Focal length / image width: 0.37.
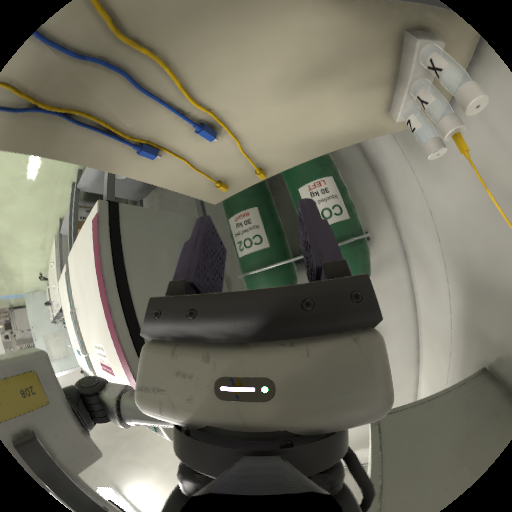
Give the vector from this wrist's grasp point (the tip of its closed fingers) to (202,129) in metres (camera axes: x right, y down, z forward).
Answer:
(-0.057, -0.111, 0.031)

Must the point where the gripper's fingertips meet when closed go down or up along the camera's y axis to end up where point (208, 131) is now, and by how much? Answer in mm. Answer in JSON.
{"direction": "up", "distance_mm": 112}

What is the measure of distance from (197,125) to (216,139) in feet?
0.114

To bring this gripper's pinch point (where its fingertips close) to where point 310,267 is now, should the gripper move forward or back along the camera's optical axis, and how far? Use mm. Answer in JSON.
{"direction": "back", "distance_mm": 35}

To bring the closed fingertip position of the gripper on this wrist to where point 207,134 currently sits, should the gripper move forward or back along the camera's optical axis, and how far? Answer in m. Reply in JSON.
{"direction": "forward", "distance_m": 0.039}

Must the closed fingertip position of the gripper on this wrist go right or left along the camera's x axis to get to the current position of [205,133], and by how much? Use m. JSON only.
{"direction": "left", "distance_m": 0.055}

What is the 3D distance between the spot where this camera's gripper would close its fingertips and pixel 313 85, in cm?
17.2

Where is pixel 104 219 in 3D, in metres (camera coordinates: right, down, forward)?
(-0.479, -0.115, 0.459)

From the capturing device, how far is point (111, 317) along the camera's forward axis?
1.324 ft

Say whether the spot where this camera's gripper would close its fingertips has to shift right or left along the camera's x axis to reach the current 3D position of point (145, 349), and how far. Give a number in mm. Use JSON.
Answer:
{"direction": "left", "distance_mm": 45}

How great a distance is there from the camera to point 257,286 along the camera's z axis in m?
0.688

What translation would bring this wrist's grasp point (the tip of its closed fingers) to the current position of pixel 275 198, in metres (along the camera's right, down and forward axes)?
(0.097, -0.269, 0.791)

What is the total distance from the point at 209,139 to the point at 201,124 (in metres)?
0.020

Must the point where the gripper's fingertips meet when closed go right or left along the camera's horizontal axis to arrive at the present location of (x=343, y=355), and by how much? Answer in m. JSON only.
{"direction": "right", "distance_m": 0.025}

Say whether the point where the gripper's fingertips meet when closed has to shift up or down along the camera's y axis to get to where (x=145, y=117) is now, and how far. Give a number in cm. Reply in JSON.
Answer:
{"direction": "up", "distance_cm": 11.2}

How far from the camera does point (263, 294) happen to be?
2.66 inches

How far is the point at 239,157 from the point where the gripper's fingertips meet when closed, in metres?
0.173

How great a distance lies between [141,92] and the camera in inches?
3.78

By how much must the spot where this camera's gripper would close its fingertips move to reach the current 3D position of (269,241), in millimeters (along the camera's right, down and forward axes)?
(48, -33, 559)
